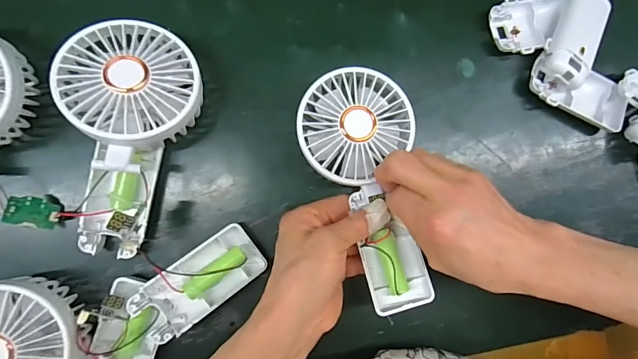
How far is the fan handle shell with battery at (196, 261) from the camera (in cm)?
29.6
